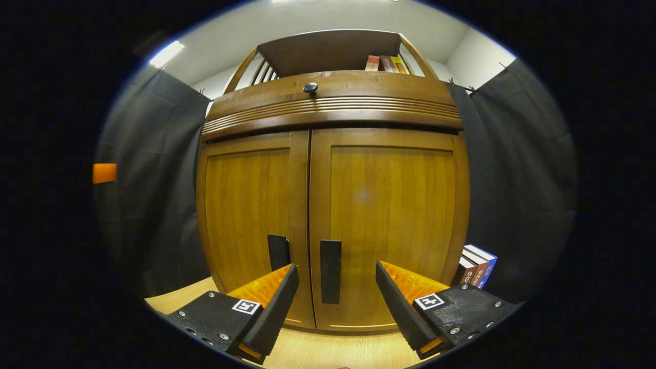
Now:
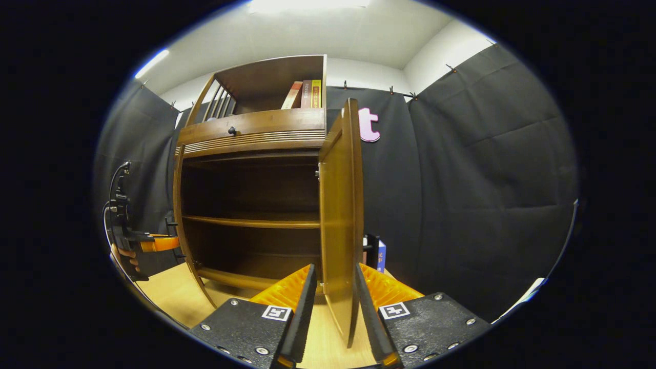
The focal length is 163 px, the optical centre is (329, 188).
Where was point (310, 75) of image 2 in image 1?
[383, 52]
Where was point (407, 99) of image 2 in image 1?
[468, 93]
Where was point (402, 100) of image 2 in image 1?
[464, 93]
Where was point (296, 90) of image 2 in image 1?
[375, 64]
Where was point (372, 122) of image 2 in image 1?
hidden
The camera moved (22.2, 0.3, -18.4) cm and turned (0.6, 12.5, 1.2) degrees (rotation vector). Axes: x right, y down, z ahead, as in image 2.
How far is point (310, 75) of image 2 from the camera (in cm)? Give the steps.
In image 1: (383, 52)
Lens distortion: too large to triangulate
Depth by eye ≈ 70.2 cm
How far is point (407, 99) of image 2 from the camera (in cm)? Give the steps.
In image 1: (468, 93)
Lens distortion: too large to triangulate
Depth by eye ≈ 115.2 cm
